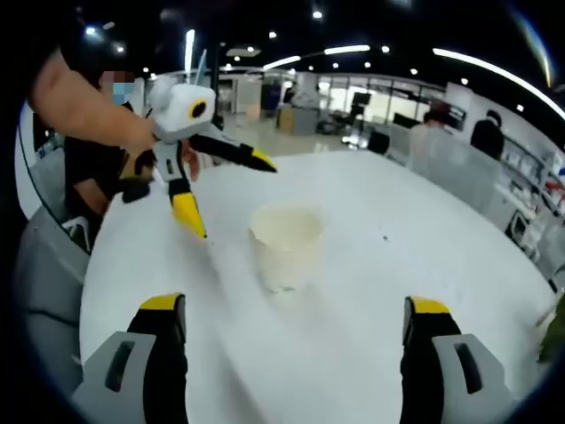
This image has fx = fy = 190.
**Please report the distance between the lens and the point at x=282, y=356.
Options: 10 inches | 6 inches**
6 inches

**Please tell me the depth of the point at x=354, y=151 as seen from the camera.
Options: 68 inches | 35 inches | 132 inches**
35 inches

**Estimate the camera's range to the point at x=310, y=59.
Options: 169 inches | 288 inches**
169 inches

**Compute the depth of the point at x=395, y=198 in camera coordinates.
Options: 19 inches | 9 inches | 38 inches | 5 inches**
19 inches

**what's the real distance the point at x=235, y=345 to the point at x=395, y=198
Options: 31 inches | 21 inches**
21 inches

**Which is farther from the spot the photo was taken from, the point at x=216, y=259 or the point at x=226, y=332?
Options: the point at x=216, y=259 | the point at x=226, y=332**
the point at x=216, y=259

